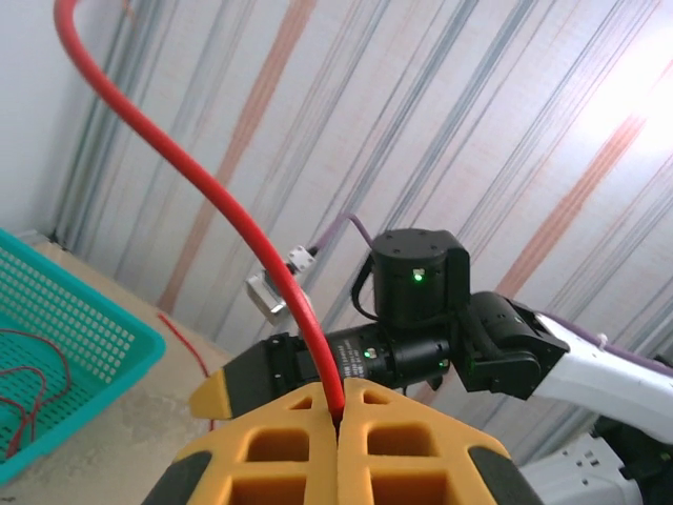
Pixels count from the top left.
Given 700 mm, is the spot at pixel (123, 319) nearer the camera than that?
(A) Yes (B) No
(A) Yes
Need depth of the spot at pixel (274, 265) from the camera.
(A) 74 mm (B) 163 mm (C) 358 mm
(A) 74 mm
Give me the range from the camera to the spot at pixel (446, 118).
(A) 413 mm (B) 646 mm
(B) 646 mm
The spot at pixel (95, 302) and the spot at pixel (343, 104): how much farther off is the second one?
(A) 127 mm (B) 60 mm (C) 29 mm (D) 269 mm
(A) 127 mm
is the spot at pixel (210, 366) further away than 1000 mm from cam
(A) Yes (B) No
(B) No
